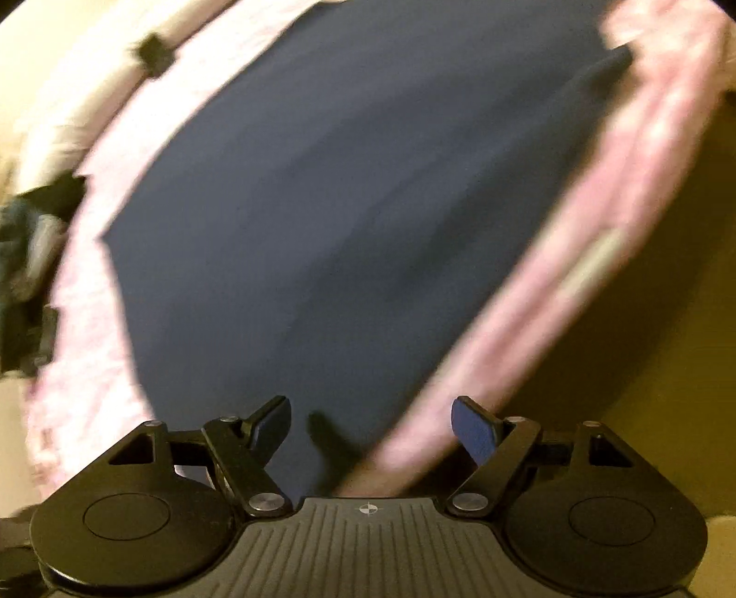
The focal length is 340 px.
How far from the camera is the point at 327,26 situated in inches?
12.91

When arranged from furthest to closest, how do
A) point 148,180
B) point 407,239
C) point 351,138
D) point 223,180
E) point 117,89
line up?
point 117,89 > point 148,180 > point 223,180 > point 351,138 > point 407,239

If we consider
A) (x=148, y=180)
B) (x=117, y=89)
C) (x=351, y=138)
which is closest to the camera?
(x=351, y=138)

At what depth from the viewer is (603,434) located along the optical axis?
0.229 feet

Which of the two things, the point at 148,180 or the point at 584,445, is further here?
the point at 148,180

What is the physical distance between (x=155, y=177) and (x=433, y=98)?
13.80 inches

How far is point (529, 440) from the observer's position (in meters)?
0.075

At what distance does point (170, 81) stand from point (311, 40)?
39.8 cm

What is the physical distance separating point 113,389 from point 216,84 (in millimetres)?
437

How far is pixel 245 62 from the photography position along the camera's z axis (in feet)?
1.306

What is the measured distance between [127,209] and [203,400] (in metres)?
0.327

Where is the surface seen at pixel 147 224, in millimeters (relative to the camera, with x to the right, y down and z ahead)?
(-255, -89, 335)

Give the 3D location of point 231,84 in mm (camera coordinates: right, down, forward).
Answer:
(-178, -285, 367)

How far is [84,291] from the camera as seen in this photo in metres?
0.389

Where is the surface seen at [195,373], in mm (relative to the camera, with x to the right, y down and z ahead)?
(-131, 56, 237)

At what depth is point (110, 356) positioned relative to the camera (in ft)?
1.018

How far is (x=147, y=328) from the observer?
0.283 metres

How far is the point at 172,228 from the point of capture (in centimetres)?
30.6

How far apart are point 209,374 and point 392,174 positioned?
18.8 centimetres

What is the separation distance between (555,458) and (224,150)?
1.182 ft

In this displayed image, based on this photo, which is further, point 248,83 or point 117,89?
point 117,89

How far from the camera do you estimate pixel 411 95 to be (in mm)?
227

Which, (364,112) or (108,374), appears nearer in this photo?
(364,112)
